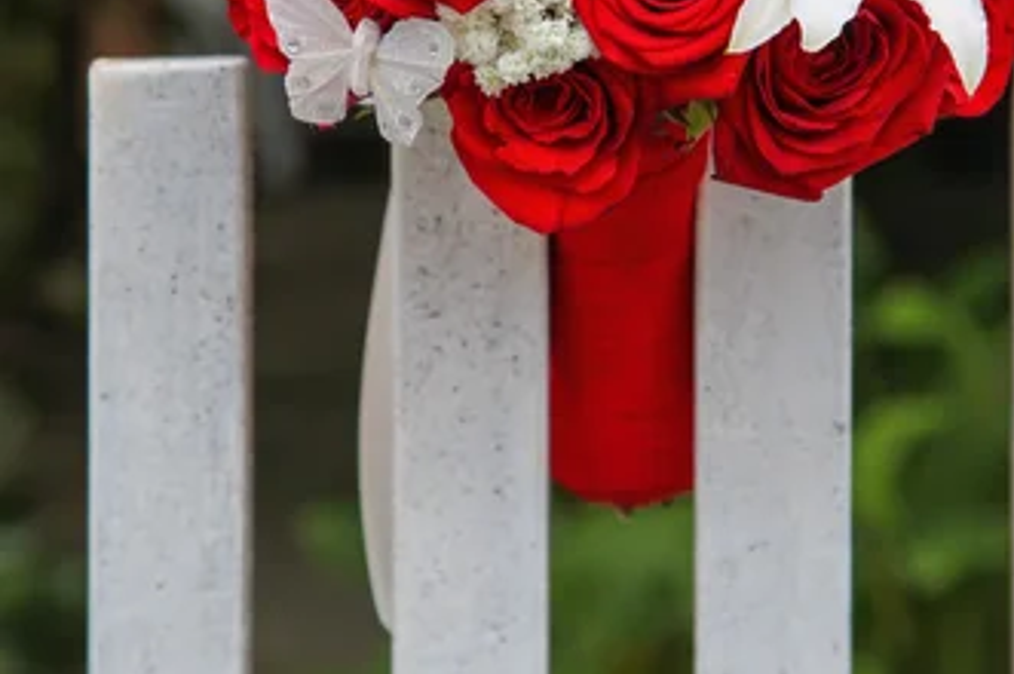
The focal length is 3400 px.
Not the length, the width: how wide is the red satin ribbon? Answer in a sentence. It's about 4.3 cm across.
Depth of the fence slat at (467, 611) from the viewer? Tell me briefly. 102.8 cm or so.
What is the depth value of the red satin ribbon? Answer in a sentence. It's roughly 104.5 cm from the lens.
